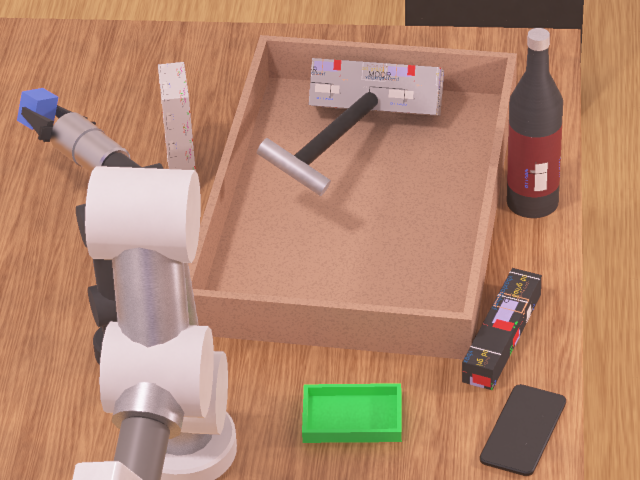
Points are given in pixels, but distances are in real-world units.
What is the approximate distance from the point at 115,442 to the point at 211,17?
86.33 inches

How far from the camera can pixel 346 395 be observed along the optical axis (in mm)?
3008

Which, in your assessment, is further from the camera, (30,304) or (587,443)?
(587,443)

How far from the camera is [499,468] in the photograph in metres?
2.900

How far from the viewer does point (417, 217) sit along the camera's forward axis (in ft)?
10.754

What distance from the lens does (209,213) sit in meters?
3.189

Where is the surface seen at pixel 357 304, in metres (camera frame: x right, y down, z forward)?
(0.050, 0.087, 3.036)

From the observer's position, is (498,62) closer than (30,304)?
No

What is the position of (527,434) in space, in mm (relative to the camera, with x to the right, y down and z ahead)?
(270, 253, 2936)

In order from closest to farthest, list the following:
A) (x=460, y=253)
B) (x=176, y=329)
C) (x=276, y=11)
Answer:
(x=176, y=329) → (x=460, y=253) → (x=276, y=11)

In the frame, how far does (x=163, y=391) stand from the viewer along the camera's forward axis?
255.0cm

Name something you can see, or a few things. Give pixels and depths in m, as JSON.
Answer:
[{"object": "block", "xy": [38, 104], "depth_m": 3.265}]

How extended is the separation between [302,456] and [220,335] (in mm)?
255

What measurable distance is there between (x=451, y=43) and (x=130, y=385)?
1.227 meters

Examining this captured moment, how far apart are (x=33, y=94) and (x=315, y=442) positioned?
710 mm

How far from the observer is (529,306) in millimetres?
3097

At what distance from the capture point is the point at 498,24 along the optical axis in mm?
4554

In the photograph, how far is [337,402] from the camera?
2999 mm
